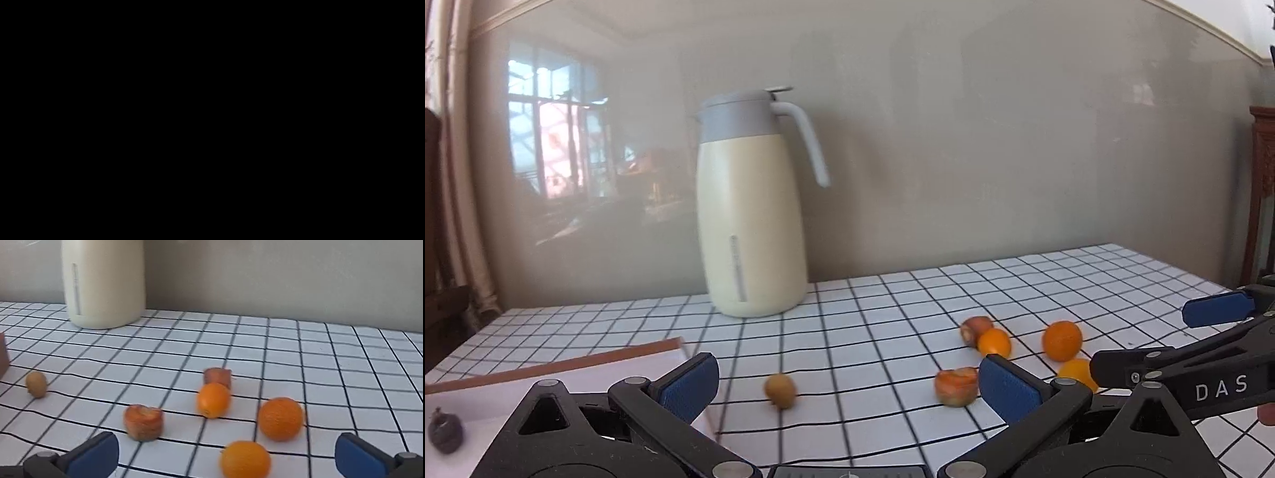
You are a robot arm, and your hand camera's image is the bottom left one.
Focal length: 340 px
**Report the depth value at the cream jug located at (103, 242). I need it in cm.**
That's 44.7 centimetres.

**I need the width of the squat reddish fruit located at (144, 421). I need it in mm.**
36 millimetres or so.

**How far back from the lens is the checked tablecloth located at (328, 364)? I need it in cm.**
Somewhere near 42.4 centimetres.

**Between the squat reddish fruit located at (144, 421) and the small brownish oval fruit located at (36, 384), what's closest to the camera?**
The closer one is the squat reddish fruit.

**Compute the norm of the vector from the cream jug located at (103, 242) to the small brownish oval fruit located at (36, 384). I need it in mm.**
They're about 234 millimetres apart.

